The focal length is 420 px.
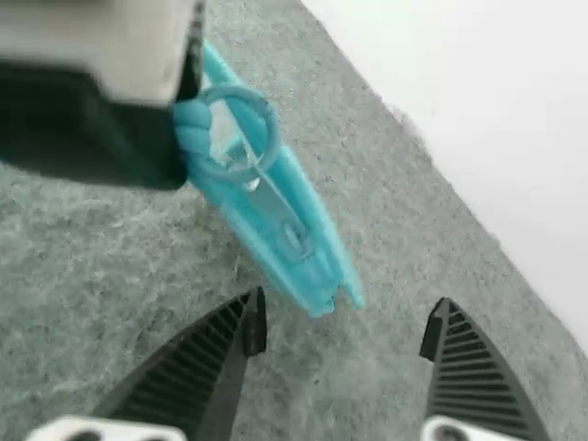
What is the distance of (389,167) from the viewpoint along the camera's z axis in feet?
1.228

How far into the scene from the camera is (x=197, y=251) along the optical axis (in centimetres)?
25.5

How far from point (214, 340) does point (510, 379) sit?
6.8 cm

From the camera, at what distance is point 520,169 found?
37.4 cm

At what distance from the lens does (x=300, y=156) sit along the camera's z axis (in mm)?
329

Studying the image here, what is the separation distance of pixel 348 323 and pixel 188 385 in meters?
0.205

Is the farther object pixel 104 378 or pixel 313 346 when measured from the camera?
pixel 313 346

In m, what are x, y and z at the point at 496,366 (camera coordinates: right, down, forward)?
(0.046, 0.033, 0.095)

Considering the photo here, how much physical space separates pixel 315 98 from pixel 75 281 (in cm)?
24.5

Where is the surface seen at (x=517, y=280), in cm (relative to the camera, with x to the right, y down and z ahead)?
(20.4, 5.5, 38.1)

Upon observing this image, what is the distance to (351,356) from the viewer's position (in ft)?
0.880

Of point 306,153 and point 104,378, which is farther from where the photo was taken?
point 306,153

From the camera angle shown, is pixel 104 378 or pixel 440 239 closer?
pixel 104 378

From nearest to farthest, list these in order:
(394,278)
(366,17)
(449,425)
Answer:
(449,425), (394,278), (366,17)

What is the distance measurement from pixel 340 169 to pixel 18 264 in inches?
9.02

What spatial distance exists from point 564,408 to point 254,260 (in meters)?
0.280

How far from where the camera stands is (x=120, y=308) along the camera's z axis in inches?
8.75

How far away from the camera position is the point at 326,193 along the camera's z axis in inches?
12.72

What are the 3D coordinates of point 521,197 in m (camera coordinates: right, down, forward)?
(0.208, -0.021, 0.383)

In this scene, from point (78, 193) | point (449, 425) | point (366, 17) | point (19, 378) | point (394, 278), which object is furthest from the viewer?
point (366, 17)

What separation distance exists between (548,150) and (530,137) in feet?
0.059

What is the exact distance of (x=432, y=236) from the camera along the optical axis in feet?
1.169

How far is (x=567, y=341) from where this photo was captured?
14.65 inches
